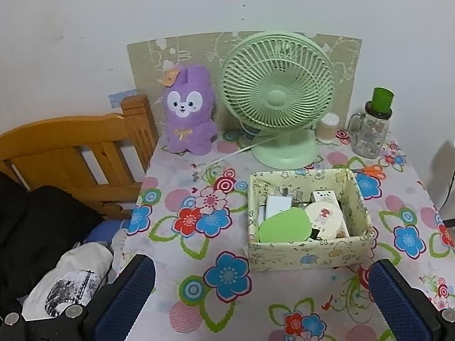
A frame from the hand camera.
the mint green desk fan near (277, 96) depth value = 436 mm.
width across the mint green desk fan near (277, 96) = 215 mm.
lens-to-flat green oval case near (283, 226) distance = 440 mm.
